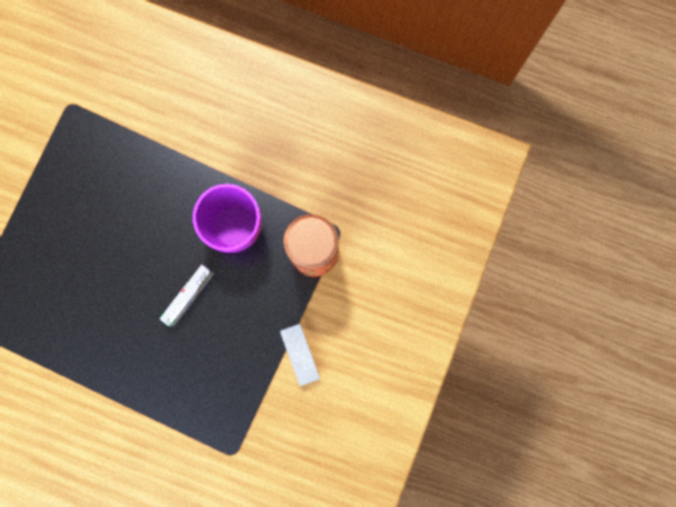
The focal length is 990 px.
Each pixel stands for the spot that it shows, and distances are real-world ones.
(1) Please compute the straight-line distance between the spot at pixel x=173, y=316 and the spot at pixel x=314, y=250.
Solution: 19.7 centimetres
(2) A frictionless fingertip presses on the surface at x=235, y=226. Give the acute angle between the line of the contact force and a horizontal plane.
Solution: 90 deg
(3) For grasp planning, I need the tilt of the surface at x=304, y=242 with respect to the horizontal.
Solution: 0 deg
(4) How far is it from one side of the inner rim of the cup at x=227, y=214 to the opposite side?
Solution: 6.3 centimetres
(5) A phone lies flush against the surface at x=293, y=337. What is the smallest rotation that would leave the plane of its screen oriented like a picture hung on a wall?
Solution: 90 deg
